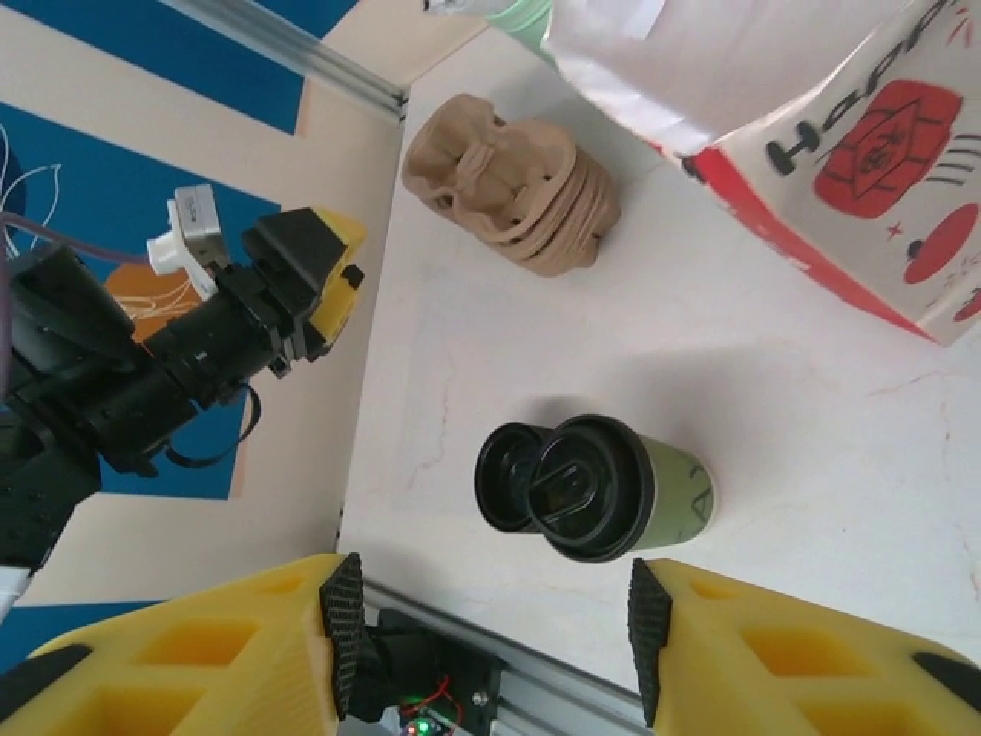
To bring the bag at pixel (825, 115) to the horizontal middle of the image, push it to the left.
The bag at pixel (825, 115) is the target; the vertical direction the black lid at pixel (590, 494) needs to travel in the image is up.
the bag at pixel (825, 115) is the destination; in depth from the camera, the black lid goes closer
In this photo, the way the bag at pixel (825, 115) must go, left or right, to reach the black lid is left.
